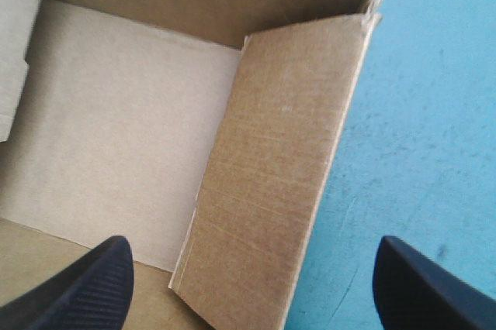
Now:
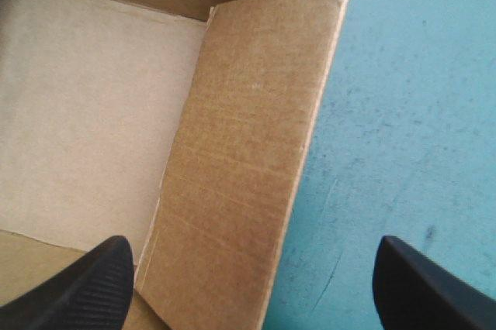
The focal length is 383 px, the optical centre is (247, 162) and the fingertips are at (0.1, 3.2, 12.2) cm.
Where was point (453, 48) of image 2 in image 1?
[468, 77]
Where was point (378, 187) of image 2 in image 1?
[393, 206]
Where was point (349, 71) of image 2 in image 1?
[369, 97]
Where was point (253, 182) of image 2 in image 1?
[281, 192]
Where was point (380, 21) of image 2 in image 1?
[400, 51]
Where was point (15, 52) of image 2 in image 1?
[66, 74]
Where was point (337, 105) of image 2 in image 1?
[357, 129]
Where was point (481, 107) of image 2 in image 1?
[494, 133]
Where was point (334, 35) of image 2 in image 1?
[358, 63]
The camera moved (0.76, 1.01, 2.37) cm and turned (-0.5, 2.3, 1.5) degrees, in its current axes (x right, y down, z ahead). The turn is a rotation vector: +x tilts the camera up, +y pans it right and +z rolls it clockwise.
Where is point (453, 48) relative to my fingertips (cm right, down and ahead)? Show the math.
In image 1: (468, 77)
Lens distortion: small
With the camera's turn undone = (468, 77) rotated by (0.5, -2.3, -1.5) degrees = (446, 70)
Shift in y = 70 − 48 = 22 px
Pixels from centre = 70 − 162 = -92 px
Depth = (focal length × move down − pixels from centre × move ahead) / shift = (383 × 1.01 − (-92) × 2.37) / 22 = (386.83 − (-218.04)) / 22 = 604.87 / 22 = 27.5 cm
Right of the camera ≈ 14.6 cm
Down from the camera ≈ -8.1 cm
Offset = (right, down, depth) − fingertips = (14.6, -8.1, 27.5) − (0.1, 3.2, 12.2) = (14.5, -11.3, 15.3) cm
If I closed now, would that point be between the fingertips? no
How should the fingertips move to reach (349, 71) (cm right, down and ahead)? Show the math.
In image 1: (369, 97)
Lens distortion: small
With the camera's turn undone = (369, 97) rotated by (0.5, -2.3, -1.5) degrees = (351, 91)
Shift in y = 91 − 71 = 20 px
Pixels from centre = 91 − 162 = -71 px
Depth = (focal length × move down − pixels from centre × move ahead) / shift = (383 × 1.01 − (-71) × 2.37) / 20 = (386.83 − (-168.27)) / 20 = 555.1 / 20 = 27.8 cm
Right of the camera = (x − centre x) × depth / focal length = (349 − 247) × 27.8 / 383 = 7.4 cm
Down from the camera = (y − centre y) × depth / focal length = (71 − 162) × 27.8 / 383 = -6.6 cm
Offset = (right, down, depth) − fingertips = (7.4, -6.6, 27.8) − (0.1, 3.2, 12.2) = (7.3, -9.8, 15.6) cm
If I closed now, would that point be between the fingertips? no
